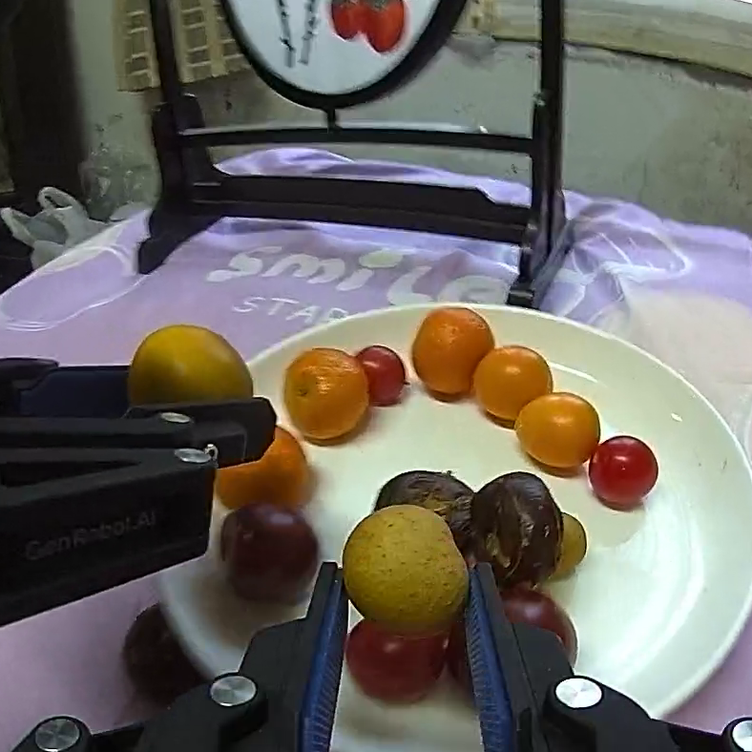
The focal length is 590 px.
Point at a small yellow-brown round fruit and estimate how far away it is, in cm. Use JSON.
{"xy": [406, 573], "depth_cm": 10.8}
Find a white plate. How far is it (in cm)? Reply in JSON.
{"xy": [666, 585], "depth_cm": 21.4}
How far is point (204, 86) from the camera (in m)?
1.11
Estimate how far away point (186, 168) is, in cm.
48.8
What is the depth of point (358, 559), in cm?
11.3
